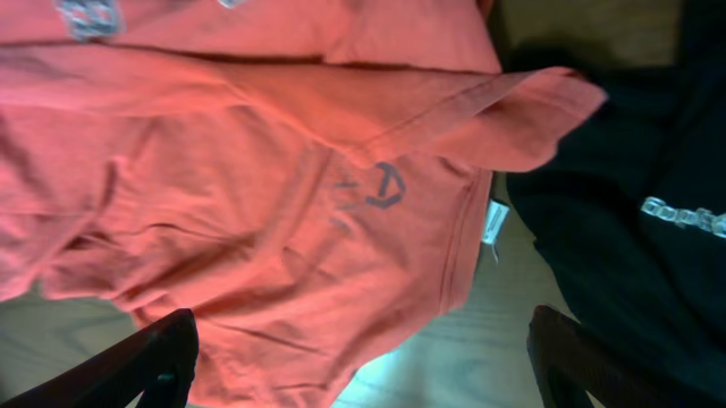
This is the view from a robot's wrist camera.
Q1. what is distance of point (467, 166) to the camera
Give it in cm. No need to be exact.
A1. Close to 27 centimeters.

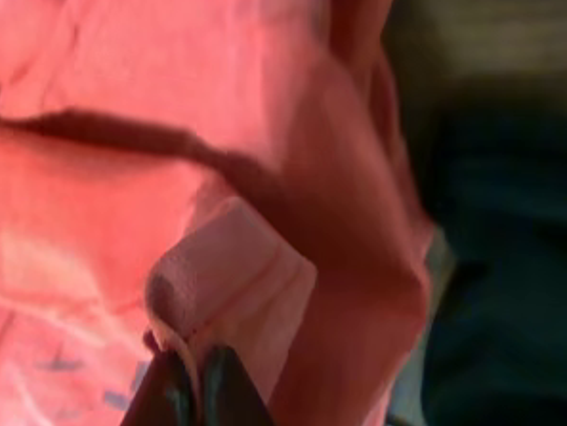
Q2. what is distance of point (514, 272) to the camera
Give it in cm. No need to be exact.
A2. Close to 17 centimeters.

